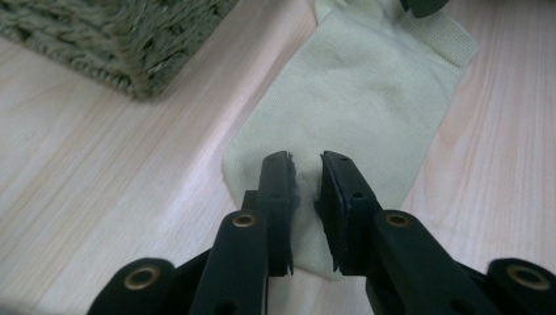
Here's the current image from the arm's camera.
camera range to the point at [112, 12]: 0.08 metres
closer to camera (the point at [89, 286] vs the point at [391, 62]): The point at [89, 286]
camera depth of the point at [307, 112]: 0.12 metres
